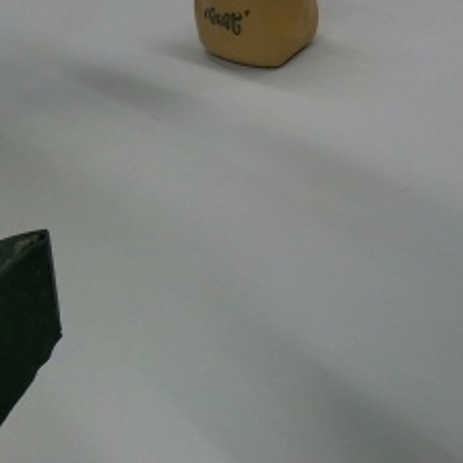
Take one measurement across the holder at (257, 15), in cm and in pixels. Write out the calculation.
True span ~ 8.1 cm
Edge pixels: (195, 17), (317, 17)
Apparent span = 317 - 195 = 122 px
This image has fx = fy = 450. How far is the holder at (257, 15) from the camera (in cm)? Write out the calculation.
Depth = focal length * true span / apparent span = 450 * 8.1 / 122 = 29.9 cm
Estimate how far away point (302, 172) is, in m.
0.222
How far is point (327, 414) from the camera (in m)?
0.141
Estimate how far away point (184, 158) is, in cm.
24.4
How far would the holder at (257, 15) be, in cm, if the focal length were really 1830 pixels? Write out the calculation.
Depth = focal length * true span / apparent span = 1830 * 8.1 / 122 = 121.5 cm
